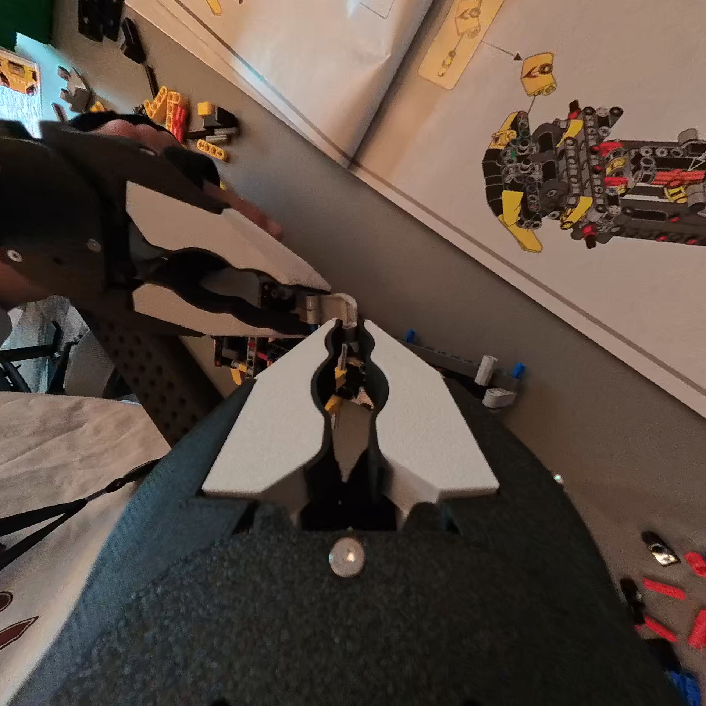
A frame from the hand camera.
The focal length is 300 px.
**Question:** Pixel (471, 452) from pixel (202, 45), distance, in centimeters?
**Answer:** 33.1 centimeters.

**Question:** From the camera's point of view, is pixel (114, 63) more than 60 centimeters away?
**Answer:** No.

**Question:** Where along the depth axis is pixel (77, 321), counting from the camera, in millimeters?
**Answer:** 1955 millimeters.

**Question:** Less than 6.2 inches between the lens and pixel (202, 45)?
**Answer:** No.

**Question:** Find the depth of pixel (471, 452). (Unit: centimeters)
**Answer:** 7.2 centimeters.

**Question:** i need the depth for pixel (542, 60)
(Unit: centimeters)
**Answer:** 13.7 centimeters.

